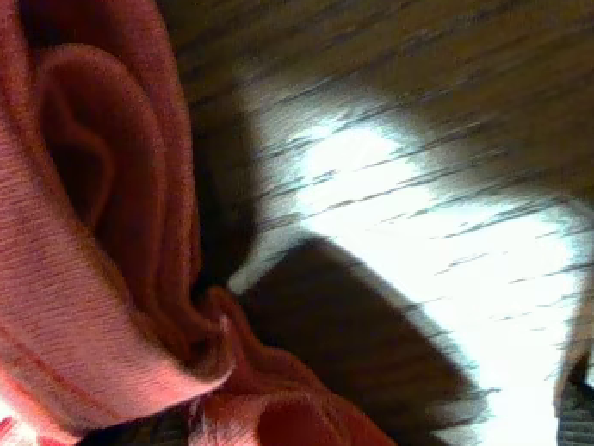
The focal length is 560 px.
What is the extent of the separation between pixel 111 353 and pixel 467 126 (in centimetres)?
5.1

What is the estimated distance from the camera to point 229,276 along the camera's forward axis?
89mm

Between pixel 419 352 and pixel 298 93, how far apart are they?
1.82 inches

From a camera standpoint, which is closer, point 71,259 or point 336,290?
point 71,259

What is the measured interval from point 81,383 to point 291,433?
3.0 cm

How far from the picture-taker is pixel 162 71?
6.9 cm

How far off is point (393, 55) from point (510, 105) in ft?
0.049

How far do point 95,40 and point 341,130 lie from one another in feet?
0.100

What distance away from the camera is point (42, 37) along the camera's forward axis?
6.9cm

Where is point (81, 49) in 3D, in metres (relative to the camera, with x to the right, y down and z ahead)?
(-0.024, -0.019, 0.066)

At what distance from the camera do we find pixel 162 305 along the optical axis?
0.077 m

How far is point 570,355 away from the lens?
0.270 ft

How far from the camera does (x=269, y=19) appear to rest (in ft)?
0.215

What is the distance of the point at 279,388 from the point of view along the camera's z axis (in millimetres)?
89

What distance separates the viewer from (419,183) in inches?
2.85

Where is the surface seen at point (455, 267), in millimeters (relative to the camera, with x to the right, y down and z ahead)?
(23, 6, 78)

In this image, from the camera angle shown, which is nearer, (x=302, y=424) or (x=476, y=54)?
(x=476, y=54)

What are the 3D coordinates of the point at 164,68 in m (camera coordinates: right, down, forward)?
(-0.015, -0.018, 0.069)

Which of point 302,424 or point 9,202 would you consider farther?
point 302,424

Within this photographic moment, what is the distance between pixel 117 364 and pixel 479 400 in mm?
59

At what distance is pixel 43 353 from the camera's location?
0.069m
